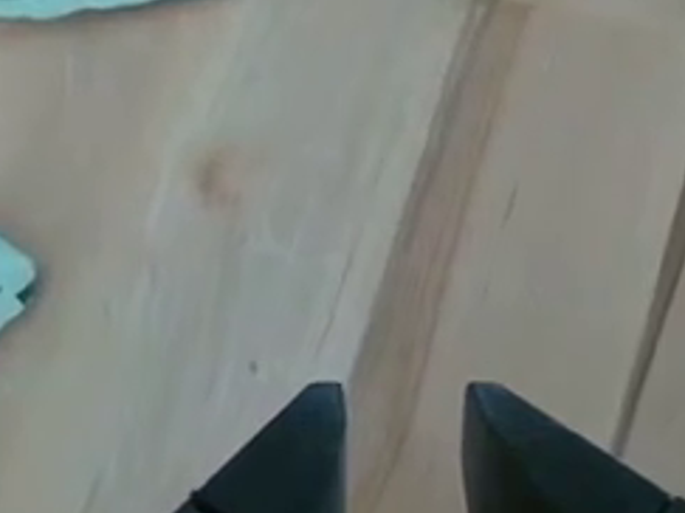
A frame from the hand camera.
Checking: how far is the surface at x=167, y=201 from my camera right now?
0.162 m
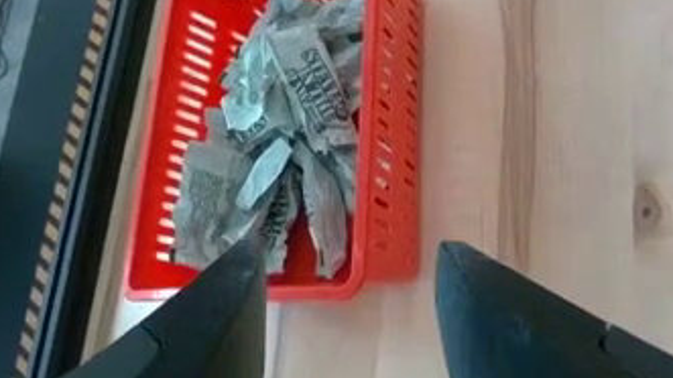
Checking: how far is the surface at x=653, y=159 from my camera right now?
0.212 m
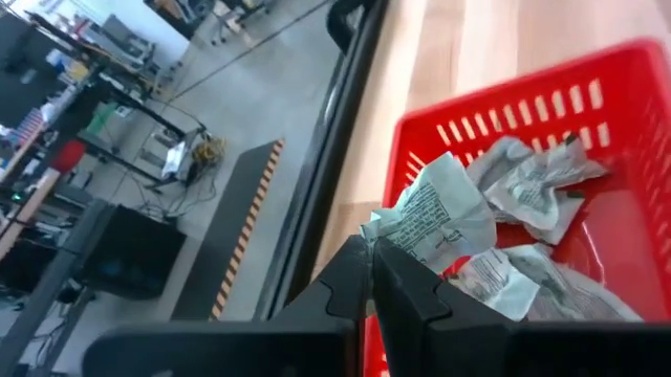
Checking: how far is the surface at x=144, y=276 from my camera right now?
2.109 m
